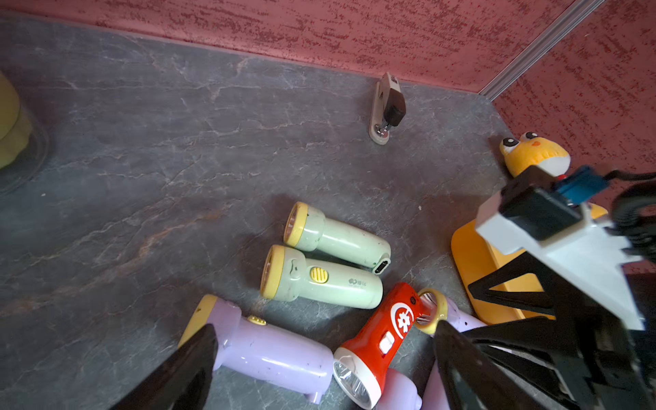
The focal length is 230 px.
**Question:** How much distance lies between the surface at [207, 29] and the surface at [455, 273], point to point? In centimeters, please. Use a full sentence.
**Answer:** As the crow flies, the surface at [207, 29] to the surface at [455, 273] is 50.1 centimeters.

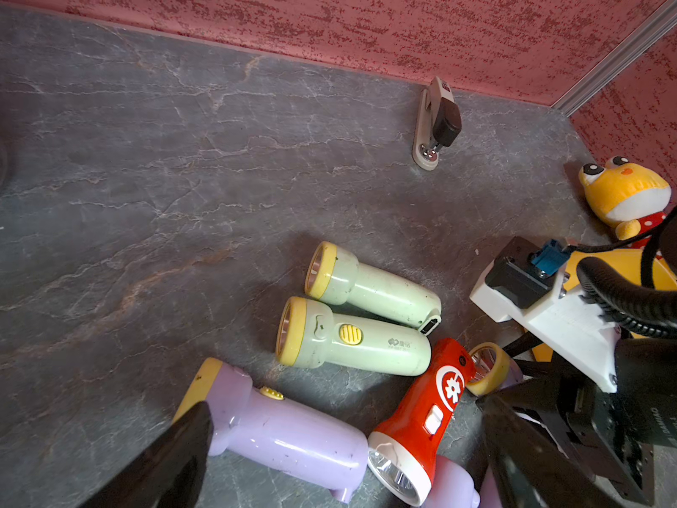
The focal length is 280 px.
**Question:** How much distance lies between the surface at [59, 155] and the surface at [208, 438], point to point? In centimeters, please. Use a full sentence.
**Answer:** As the crow flies, the surface at [59, 155] to the surface at [208, 438] is 25.4 centimeters.

